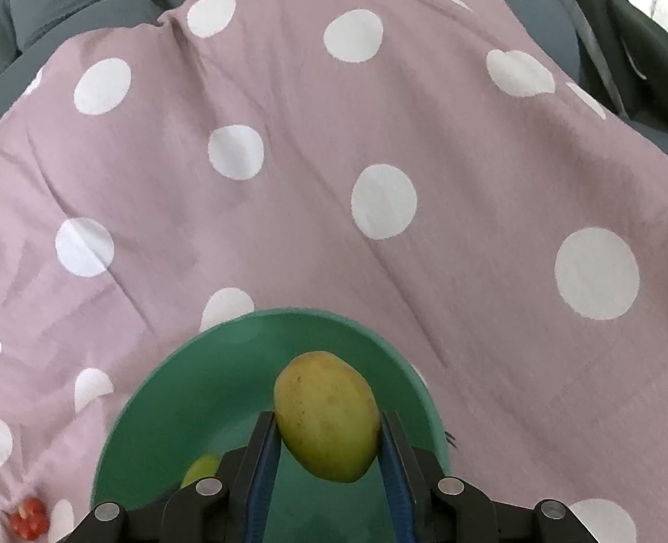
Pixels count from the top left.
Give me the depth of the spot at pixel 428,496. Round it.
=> The depth is 7 centimeters.
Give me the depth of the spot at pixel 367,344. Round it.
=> The depth is 17 centimeters.
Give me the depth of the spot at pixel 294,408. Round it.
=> The depth is 10 centimeters.
